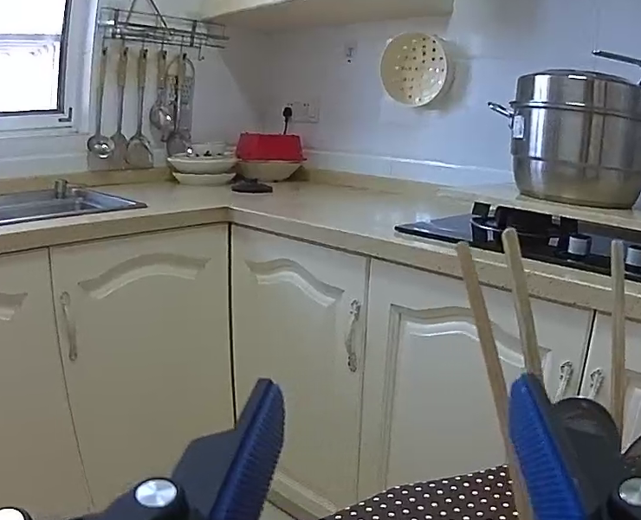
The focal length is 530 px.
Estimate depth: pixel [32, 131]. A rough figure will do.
1.3 metres
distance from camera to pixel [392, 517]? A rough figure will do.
0.4 metres
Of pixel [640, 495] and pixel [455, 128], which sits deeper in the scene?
Pixel [455, 128]
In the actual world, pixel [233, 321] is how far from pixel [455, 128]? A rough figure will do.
0.8 metres
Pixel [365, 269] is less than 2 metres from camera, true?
Yes
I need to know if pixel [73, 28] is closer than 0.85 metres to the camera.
No
